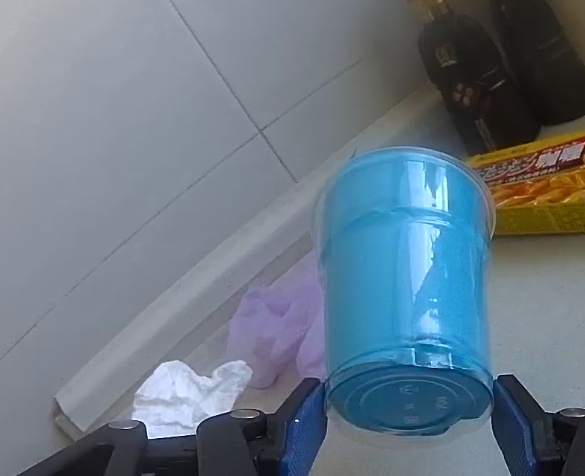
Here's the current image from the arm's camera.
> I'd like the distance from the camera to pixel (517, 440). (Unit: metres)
~0.094m.
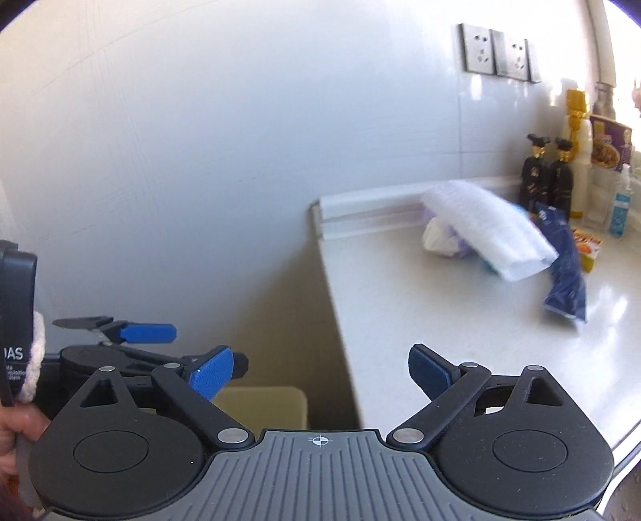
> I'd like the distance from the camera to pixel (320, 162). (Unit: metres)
~0.406m.
